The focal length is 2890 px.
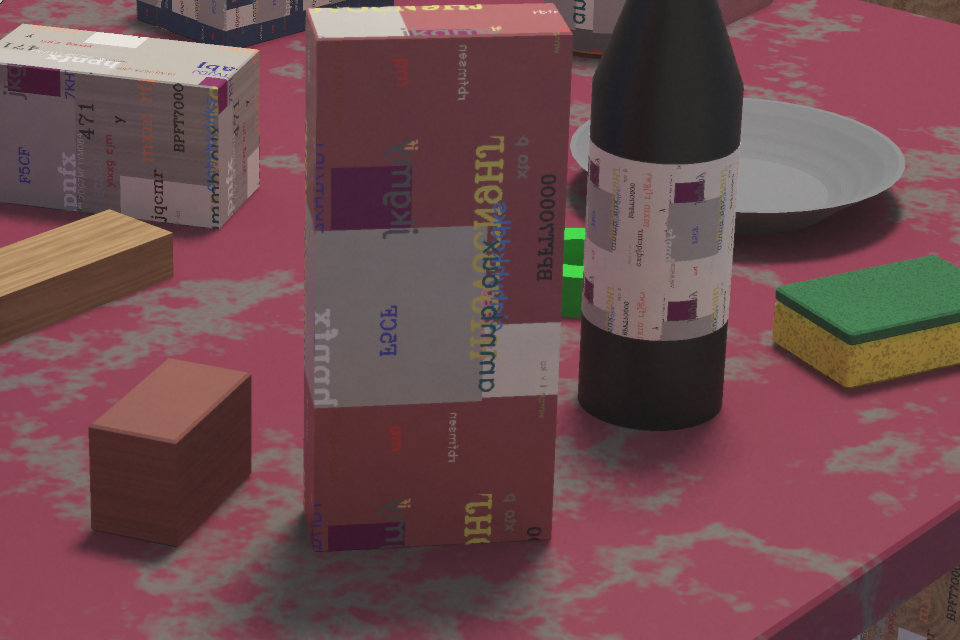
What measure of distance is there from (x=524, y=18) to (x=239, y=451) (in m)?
0.212

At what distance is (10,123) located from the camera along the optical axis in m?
1.363

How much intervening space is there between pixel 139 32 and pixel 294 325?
0.418 metres

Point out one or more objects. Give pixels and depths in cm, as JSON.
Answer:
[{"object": "block", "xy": [170, 452], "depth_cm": 105.2}, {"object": "sponge", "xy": [873, 321], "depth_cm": 121.3}]

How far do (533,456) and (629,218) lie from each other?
0.400 feet

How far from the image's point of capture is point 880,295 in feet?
4.065

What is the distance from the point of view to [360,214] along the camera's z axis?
1017 mm

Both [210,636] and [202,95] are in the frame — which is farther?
[202,95]

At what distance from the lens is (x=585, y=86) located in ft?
5.129

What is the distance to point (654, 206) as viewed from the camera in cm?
113.3

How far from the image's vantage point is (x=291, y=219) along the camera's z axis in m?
1.373

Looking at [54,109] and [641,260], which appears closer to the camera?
[641,260]

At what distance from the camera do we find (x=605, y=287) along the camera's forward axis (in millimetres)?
1157

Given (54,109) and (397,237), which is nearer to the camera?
(397,237)

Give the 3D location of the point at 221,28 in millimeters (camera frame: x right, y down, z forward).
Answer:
(-143, -161, 1596)

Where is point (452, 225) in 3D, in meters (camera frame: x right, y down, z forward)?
(-0.010, -0.033, 1.024)

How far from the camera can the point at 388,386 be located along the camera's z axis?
104.5cm

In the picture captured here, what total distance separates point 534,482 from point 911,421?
19.6cm
